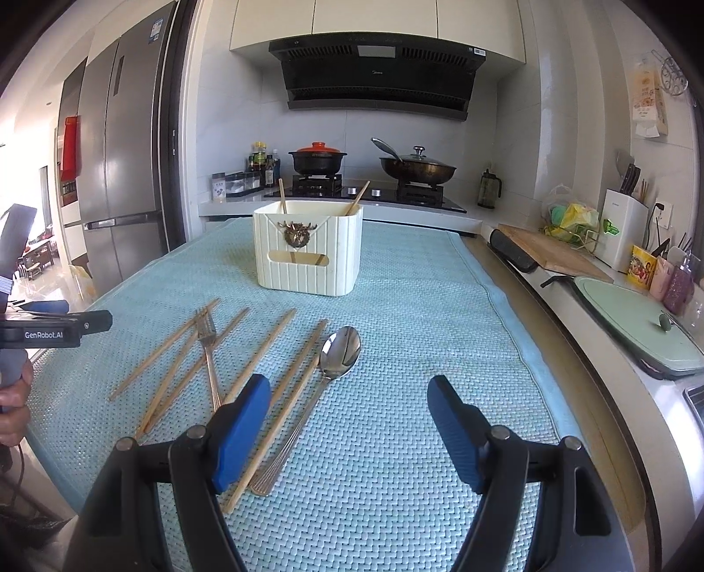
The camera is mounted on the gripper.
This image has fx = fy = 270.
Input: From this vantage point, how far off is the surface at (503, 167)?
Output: 99.1 centimeters or so.
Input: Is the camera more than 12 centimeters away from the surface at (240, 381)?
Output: Yes
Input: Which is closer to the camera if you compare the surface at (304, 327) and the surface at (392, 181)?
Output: Going with the surface at (304, 327).
